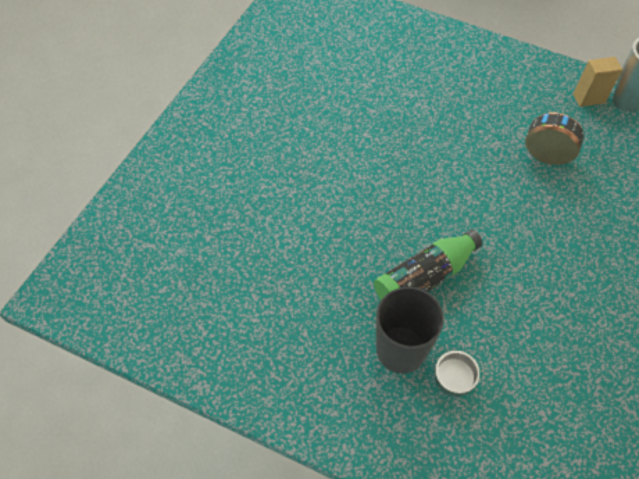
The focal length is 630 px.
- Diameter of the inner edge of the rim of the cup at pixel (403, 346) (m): 0.076 meters
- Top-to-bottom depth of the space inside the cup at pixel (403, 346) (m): 0.105 meters
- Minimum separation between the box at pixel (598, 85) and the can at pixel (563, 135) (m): 0.112 meters
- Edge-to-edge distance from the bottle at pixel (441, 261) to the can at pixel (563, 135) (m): 0.192 meters
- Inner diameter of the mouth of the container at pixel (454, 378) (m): 0.052 meters
